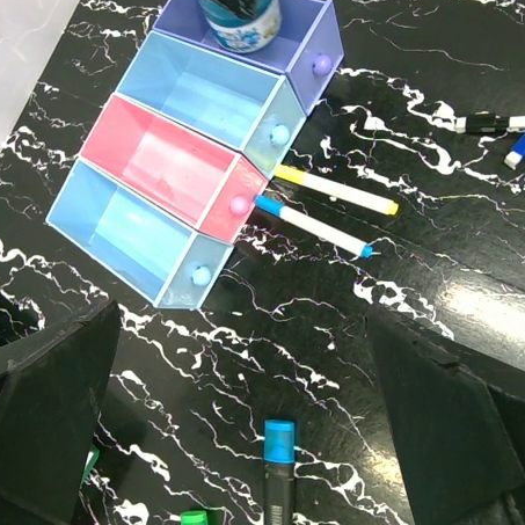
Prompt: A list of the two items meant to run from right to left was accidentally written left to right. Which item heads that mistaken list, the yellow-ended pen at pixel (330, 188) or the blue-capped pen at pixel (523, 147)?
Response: the yellow-ended pen

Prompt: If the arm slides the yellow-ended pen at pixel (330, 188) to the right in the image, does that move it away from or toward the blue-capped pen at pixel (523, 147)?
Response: toward

